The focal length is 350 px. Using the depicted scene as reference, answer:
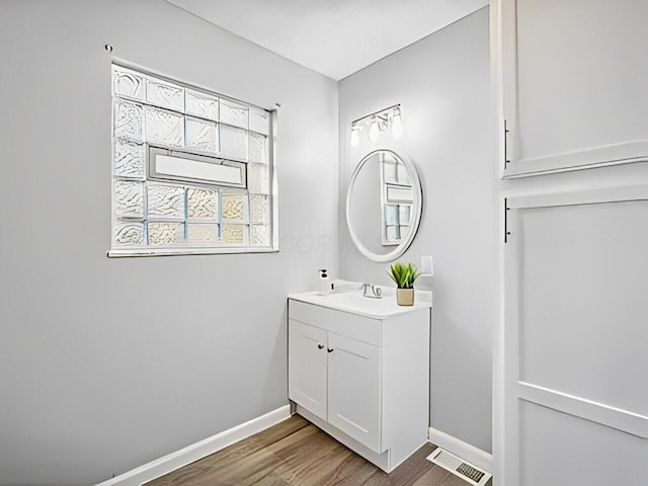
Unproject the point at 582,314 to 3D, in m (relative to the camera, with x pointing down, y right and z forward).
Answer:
(0.25, 0.89, 1.19)

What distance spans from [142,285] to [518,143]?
1863 mm

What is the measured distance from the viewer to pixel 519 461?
4.43 feet

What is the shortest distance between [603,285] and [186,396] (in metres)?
2.01

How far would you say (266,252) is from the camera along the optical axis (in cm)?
232

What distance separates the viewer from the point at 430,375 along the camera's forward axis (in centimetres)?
214

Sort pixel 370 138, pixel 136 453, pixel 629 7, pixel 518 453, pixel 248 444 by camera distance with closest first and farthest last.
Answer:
pixel 629 7, pixel 518 453, pixel 136 453, pixel 248 444, pixel 370 138

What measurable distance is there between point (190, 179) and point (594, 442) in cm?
218

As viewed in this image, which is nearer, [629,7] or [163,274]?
[629,7]

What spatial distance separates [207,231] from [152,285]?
1.52 feet

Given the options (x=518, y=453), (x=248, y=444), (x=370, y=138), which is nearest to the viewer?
(x=518, y=453)

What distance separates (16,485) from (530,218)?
237 cm

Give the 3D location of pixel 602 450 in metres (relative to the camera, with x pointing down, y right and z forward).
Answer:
(0.69, 0.93, 1.15)

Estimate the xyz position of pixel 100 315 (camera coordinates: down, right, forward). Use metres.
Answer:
(0.35, -1.07, 1.66)

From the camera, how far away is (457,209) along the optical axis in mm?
2033

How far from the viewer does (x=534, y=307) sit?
131 cm

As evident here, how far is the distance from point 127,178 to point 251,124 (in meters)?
0.88

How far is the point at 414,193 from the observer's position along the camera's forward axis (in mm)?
2230

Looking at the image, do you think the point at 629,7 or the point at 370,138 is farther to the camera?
the point at 370,138

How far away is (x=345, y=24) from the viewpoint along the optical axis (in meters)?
2.06

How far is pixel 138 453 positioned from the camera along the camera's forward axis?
69.6 inches

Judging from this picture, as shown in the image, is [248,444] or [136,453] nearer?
[136,453]

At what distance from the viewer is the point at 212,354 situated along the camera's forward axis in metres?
2.05
